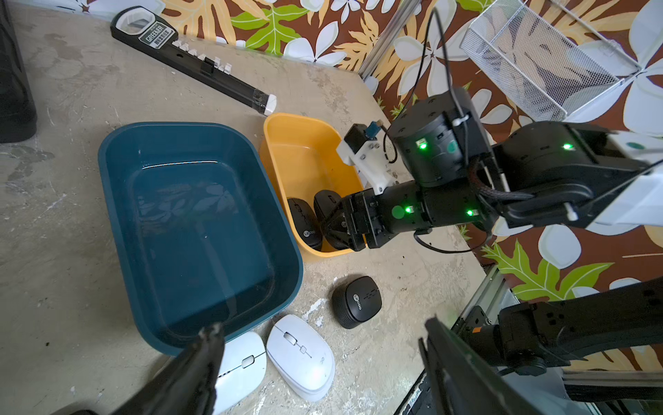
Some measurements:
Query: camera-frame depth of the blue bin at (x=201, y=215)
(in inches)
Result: The blue bin at (x=201, y=215) appears at a camera distance of 12.3 inches.
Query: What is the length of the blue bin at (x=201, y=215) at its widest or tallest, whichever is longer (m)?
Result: Physically, the blue bin at (x=201, y=215) is about 0.246 meters in length.
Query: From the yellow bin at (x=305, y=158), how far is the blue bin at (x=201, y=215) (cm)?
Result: Measured in 3D, the distance from the yellow bin at (x=305, y=158) to the blue bin at (x=201, y=215) is 22.1 centimeters.
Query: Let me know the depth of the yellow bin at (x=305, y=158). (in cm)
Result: The yellow bin at (x=305, y=158) sits 46.6 centimeters from the camera.
